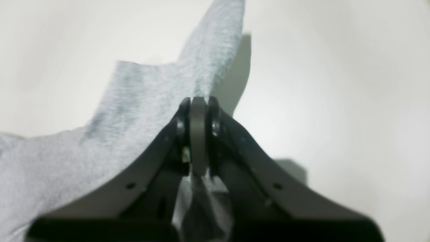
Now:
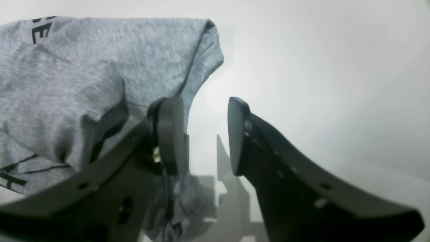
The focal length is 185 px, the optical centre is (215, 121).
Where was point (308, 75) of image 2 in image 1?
out of view
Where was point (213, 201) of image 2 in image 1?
out of view
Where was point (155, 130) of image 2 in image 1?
on the gripper
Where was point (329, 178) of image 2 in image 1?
on the gripper
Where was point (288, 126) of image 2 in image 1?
out of view
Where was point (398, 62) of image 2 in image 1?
out of view
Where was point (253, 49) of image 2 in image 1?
out of view
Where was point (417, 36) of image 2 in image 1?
out of view
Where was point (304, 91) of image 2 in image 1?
out of view
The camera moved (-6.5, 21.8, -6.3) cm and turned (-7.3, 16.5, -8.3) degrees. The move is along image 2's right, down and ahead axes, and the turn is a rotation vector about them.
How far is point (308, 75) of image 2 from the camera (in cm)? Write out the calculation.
In image 1: out of view, so can't triangulate
Estimated depth ≈ 21.0 cm
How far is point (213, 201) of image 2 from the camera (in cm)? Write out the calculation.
In image 1: out of view, so can't triangulate
Estimated depth ≈ 19.7 cm
